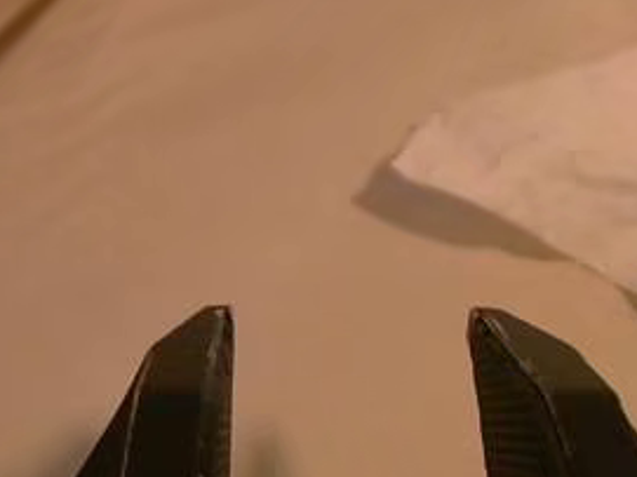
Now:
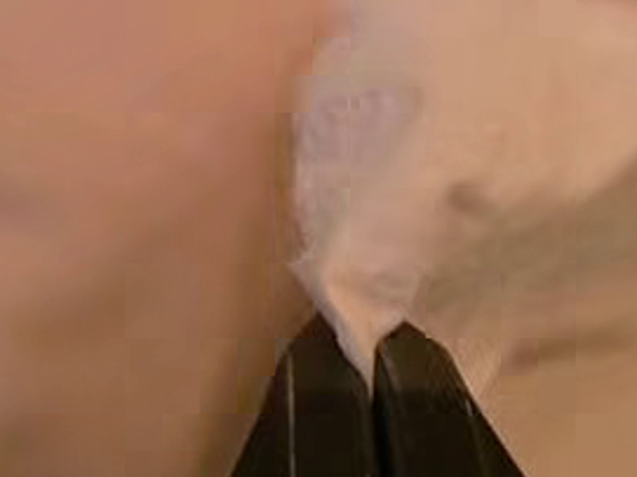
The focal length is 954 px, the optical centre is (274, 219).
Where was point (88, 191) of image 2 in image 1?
out of view
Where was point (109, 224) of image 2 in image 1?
out of view
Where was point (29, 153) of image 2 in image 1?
out of view
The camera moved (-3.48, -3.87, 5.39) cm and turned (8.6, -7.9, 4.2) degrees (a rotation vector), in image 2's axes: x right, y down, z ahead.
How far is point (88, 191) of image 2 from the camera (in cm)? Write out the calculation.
Match in image 1: out of view, so can't triangulate
Depth by eye ≈ 13.5 cm
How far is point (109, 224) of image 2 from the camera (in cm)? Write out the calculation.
Match in image 1: out of view, so can't triangulate
Depth by eye ≈ 13.5 cm
